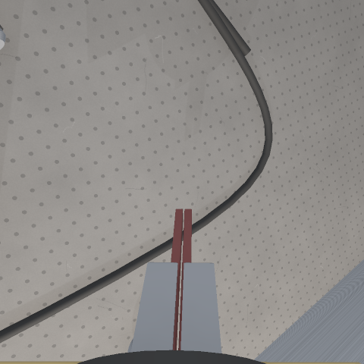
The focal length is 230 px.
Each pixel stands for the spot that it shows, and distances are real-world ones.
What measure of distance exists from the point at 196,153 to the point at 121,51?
0.290 feet

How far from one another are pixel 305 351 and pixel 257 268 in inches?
17.17

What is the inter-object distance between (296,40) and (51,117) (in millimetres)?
219

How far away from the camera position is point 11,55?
0.449 ft

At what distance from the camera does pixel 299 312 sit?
0.250m

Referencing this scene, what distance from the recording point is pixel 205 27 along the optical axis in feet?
0.572

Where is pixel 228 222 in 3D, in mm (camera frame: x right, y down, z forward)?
(43, 37, 202)

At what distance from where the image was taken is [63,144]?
0.151m

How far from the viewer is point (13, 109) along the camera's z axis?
0.460 feet

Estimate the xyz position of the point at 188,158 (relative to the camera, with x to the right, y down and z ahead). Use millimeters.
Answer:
(6, -19, 182)

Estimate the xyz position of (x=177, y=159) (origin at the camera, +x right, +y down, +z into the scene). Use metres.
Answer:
(-0.003, -0.018, 0.179)

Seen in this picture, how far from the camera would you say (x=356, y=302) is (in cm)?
52.6

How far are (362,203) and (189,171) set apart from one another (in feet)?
0.777

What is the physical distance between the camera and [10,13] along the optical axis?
0.134 metres

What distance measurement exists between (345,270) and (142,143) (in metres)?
0.291

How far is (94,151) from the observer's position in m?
0.158

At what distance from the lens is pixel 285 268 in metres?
0.234
